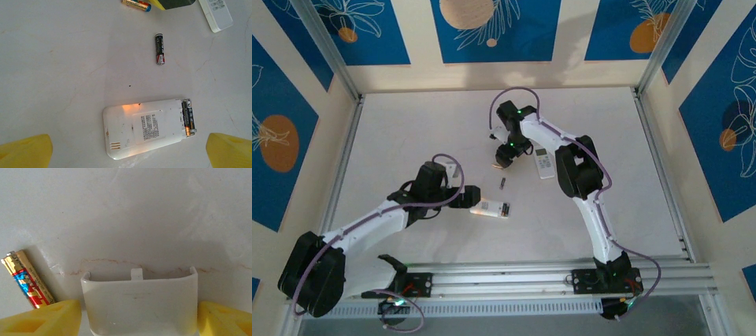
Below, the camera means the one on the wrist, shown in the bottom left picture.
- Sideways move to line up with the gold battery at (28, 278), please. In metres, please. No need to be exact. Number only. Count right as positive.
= -0.05
